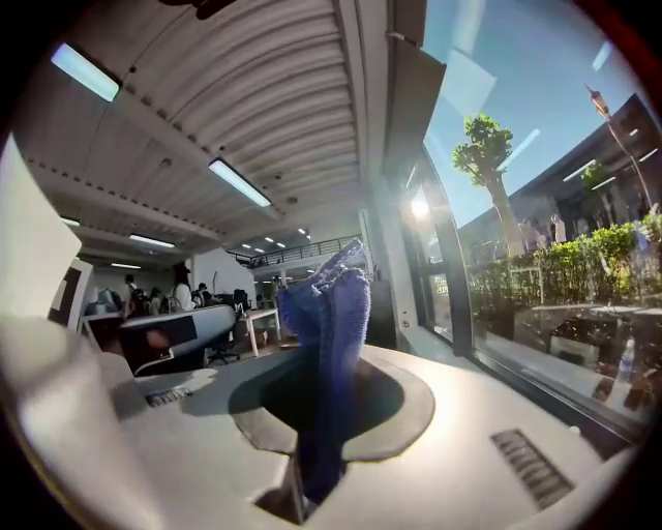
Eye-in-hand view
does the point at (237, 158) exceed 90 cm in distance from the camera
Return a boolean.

True

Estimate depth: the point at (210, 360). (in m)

2.183 m.

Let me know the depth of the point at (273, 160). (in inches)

80.7 in.

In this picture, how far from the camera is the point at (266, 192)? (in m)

2.776 m.

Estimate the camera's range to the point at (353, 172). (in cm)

262.0 cm.

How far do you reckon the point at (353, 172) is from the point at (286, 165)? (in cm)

120.7 cm.

